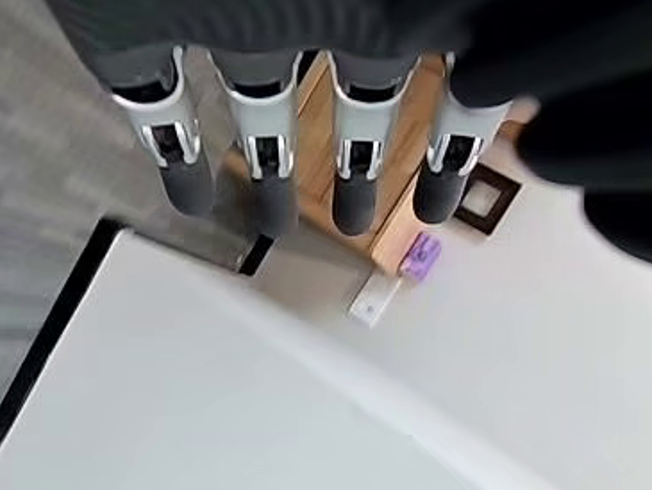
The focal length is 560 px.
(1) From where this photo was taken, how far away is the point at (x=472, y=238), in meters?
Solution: 1.492 m.
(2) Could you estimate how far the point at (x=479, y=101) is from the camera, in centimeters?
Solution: 7.7 cm.
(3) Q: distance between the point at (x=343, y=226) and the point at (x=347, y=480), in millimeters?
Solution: 730 mm.
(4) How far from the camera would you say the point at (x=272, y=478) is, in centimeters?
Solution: 85.3 cm.
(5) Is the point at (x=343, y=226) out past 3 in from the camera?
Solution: Yes.
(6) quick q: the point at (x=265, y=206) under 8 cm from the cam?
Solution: No.
